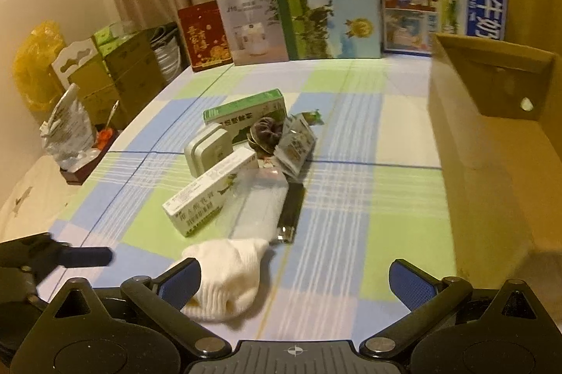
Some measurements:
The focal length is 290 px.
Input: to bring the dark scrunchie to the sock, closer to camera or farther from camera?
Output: closer
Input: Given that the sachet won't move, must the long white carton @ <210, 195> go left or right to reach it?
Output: right
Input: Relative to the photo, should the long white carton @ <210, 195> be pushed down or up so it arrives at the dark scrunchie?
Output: up
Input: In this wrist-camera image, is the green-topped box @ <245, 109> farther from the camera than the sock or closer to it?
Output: farther
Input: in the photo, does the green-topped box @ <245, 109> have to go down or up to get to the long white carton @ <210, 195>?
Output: down
